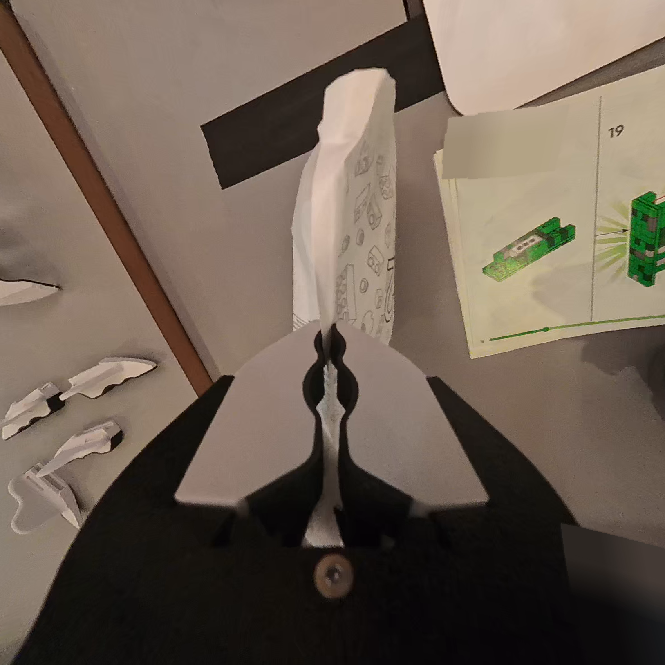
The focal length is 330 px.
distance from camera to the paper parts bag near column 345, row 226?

120 mm

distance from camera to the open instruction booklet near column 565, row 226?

263 mm

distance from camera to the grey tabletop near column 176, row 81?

264 mm

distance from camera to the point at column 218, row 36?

251 mm

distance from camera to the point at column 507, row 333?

298 mm

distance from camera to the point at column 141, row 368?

298 mm

